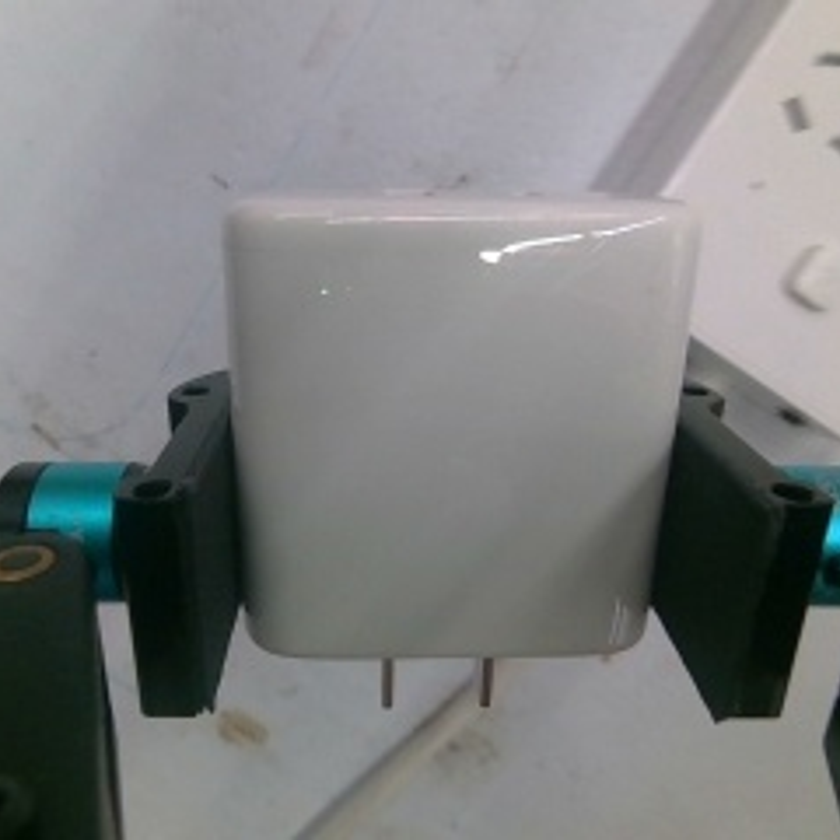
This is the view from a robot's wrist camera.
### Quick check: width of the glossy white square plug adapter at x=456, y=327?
50 millimeters

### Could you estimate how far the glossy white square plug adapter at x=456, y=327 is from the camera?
83 millimeters

